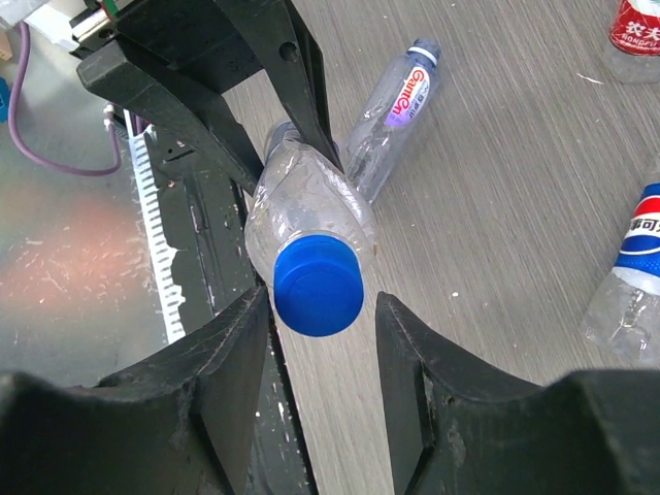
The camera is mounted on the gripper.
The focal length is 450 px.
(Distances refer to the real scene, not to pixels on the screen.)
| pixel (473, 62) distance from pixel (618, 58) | 12.8 cm. |
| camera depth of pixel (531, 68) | 43.8 cm. |
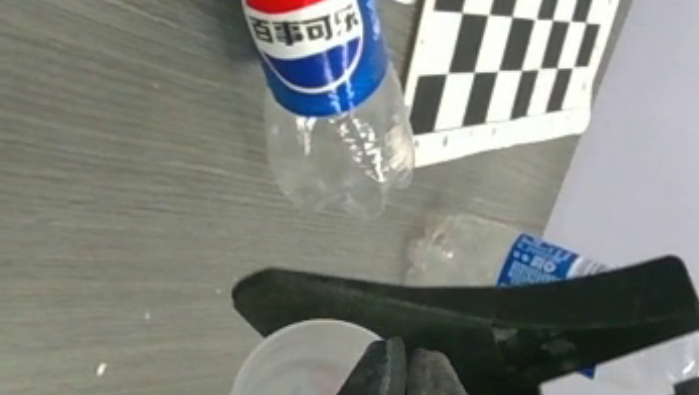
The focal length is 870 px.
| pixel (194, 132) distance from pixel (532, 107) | 36.8 cm. |
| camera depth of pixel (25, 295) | 32.1 cm. |
